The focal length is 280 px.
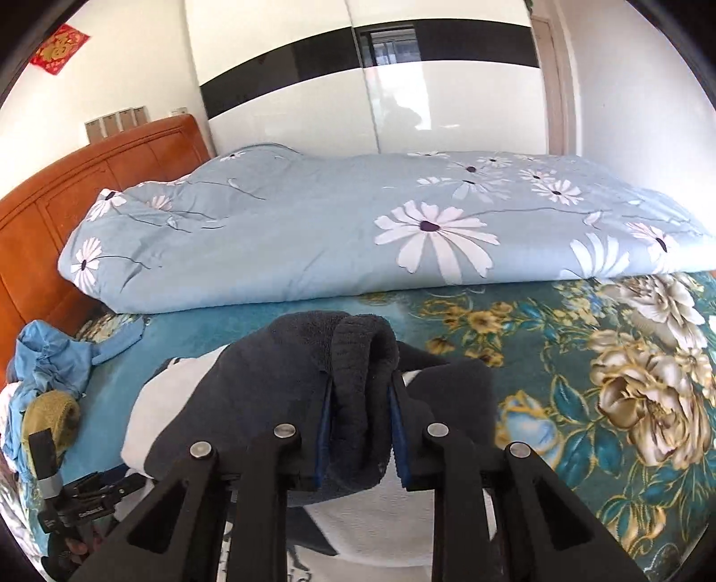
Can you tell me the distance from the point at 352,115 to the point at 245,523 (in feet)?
5.474

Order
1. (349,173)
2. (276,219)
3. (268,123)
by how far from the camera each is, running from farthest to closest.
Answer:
(268,123), (349,173), (276,219)

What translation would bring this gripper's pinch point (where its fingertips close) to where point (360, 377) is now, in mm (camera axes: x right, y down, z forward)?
(0, -10, -27)

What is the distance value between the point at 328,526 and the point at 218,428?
0.109 meters

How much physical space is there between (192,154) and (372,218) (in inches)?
52.45

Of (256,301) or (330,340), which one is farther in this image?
(256,301)

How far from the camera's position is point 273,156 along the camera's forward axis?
112.8 centimetres

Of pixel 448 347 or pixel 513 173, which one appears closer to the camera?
pixel 448 347

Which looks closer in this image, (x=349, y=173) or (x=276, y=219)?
(x=276, y=219)

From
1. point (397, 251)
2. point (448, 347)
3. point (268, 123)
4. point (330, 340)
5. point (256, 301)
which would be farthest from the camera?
point (268, 123)

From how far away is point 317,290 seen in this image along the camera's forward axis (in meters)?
0.403

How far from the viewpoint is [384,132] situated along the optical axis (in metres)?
1.315

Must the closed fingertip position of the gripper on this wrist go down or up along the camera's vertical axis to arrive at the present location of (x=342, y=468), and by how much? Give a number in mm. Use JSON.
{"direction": "down", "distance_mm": 25}

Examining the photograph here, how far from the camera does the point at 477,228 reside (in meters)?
0.384

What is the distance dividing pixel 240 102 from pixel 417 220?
163.8cm

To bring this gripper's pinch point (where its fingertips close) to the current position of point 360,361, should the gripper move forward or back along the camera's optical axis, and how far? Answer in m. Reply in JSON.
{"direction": "back", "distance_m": 0.024}

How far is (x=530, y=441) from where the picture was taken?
0.615 feet

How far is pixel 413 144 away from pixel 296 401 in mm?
1595

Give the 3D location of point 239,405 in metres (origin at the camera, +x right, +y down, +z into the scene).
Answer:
(-0.058, 0.048, 0.120)

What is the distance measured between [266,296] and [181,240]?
0.469m

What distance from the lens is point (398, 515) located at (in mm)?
148

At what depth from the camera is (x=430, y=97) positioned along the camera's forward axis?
3.703ft

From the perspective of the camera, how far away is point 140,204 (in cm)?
64.4

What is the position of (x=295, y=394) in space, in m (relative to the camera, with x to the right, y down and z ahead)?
(-0.025, 0.035, 0.107)

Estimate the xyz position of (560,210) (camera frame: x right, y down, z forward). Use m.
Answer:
(0.392, -0.188, 0.397)

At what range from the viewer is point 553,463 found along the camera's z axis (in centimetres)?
16.2

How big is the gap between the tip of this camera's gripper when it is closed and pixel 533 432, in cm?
18.8
